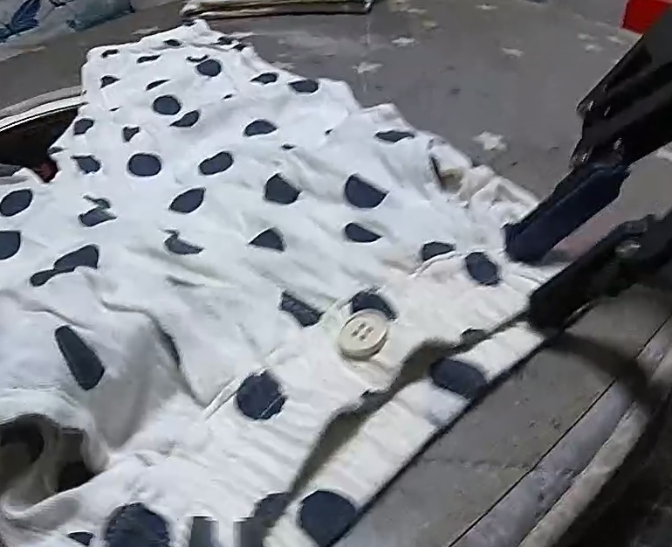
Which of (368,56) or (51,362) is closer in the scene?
(51,362)

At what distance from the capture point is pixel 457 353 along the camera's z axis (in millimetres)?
222

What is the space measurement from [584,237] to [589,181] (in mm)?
55

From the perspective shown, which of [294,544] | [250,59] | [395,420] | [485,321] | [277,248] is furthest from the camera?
[250,59]

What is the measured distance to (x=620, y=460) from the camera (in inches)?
7.63

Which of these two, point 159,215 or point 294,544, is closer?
point 294,544

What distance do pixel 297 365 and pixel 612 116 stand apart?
0.544ft

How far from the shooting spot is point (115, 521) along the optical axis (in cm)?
15.9

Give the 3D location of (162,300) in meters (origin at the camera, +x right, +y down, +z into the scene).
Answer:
(-0.059, 0.009, 0.216)

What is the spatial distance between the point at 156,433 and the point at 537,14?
2.076 feet

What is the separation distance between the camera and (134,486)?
0.166 metres

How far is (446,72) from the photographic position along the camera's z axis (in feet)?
1.553

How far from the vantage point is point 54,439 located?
163 mm

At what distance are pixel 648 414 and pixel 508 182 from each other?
0.143m

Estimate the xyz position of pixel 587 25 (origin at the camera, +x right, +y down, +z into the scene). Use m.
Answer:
(0.274, -0.268, 0.622)

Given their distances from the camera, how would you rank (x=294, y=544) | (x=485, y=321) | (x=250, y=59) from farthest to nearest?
(x=250, y=59), (x=485, y=321), (x=294, y=544)

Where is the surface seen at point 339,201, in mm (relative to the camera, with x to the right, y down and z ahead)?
(2, -33, 302)

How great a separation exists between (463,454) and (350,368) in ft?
0.151

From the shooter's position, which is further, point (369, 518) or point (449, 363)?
point (449, 363)

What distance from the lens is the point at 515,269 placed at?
26.1 centimetres

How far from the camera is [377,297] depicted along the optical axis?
0.240 meters

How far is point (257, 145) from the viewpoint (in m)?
0.363

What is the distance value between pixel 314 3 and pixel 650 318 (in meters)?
0.502
